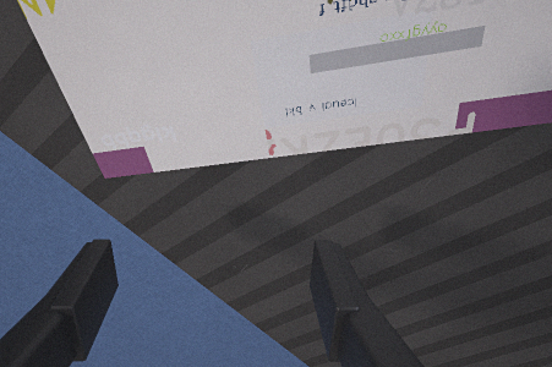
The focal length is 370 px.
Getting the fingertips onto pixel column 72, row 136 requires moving 2.7 inches left, 1.1 inches up and 2.3 inches forward.
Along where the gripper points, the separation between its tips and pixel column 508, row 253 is 2.2 inches.
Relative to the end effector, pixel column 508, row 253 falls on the right.
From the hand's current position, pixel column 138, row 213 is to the left.
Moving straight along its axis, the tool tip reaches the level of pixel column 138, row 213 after 2.6 inches.
